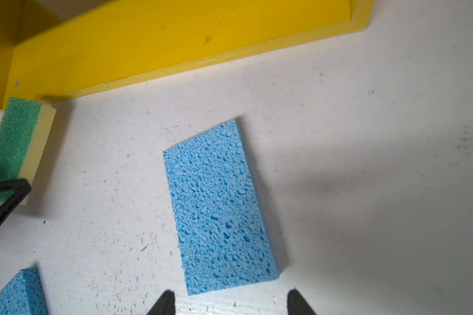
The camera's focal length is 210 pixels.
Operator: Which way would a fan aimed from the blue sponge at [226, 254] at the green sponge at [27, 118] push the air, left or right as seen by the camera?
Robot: left
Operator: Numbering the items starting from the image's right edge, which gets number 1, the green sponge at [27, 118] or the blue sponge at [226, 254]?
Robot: the blue sponge
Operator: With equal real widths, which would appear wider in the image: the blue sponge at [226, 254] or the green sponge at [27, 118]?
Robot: the blue sponge
